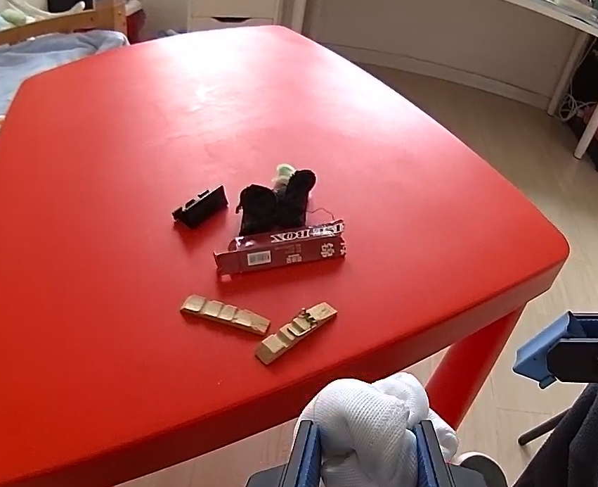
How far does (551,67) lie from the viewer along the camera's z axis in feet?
6.005

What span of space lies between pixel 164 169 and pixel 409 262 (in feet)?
0.785

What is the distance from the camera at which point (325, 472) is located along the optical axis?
0.106 metres

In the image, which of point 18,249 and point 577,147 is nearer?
point 18,249

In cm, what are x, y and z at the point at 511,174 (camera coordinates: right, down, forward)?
(74.0, -27.4, 140.0)

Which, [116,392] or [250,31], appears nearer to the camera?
[116,392]

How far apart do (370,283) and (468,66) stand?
2.066 m

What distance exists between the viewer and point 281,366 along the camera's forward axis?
244mm

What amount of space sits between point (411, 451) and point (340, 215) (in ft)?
0.867

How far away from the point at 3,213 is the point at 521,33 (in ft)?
7.239

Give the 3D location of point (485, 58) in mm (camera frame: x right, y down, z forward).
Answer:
(881, -978, 1911)

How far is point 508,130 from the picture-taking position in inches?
66.37

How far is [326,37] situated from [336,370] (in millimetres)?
2085

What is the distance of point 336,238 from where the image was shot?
308 mm

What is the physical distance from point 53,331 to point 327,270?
0.642 ft

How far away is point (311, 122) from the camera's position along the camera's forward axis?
1.553 ft

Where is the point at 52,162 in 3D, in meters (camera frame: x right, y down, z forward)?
(-0.266, -0.098, 0.409)

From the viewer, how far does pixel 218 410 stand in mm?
222

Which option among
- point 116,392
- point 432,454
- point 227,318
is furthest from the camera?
point 227,318

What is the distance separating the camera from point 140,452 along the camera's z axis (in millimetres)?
211

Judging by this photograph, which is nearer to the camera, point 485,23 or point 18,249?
point 18,249

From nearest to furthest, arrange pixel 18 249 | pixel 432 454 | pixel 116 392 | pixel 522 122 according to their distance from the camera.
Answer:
pixel 432 454 → pixel 116 392 → pixel 18 249 → pixel 522 122

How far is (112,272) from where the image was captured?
295 millimetres
